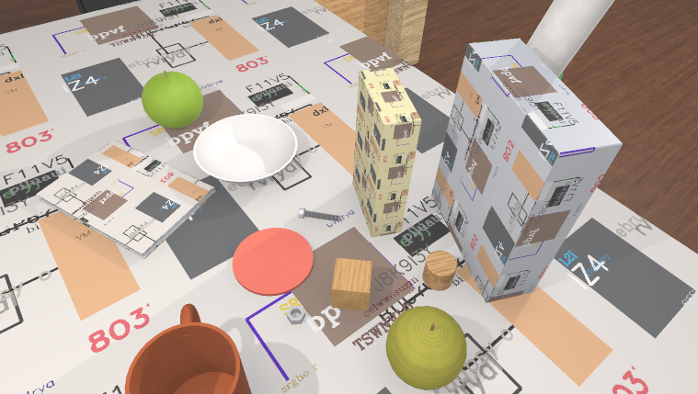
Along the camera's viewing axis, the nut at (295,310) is forty-eight centimetres out.
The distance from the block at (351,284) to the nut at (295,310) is seven centimetres.
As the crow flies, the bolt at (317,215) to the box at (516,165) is twenty-five centimetres.
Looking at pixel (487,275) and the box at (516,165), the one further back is pixel (487,275).
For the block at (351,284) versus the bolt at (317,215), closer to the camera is the block.
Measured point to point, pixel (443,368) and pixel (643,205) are one hundred fifty-three centimetres apart.
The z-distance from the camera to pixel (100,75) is seventy-six centimetres.
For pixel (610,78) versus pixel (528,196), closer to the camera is pixel (528,196).
